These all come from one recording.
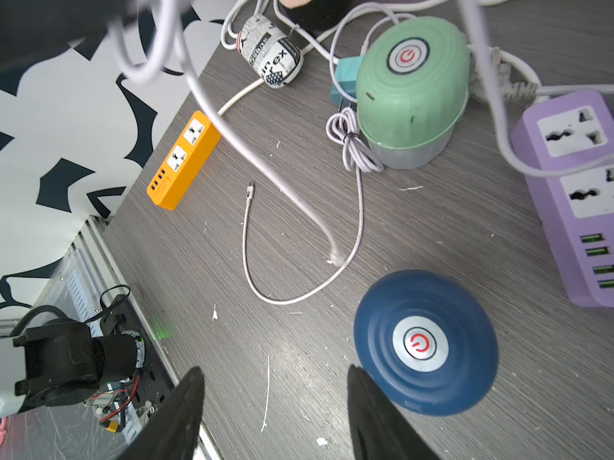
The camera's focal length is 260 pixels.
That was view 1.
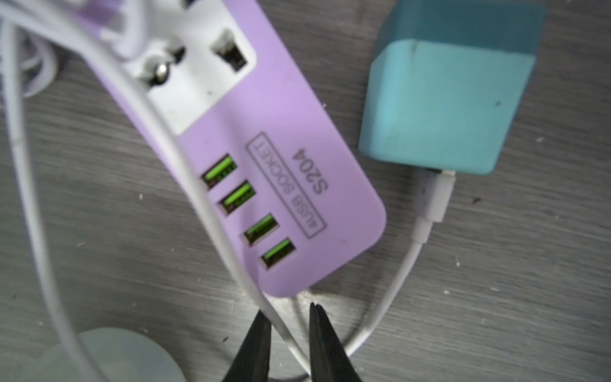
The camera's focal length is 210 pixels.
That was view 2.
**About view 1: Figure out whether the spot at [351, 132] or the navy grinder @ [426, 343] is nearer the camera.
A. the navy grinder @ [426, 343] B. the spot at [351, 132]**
A.

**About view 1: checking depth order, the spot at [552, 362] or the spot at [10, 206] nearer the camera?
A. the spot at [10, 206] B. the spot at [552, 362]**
B.

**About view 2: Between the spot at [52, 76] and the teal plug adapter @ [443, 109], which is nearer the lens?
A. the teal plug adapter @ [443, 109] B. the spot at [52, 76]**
A.

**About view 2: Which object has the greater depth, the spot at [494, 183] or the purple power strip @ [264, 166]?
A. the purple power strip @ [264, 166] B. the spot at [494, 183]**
B.

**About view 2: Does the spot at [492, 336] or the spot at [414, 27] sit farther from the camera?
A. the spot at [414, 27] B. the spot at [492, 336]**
B.

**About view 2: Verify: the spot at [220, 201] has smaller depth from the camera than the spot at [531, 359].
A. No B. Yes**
B.

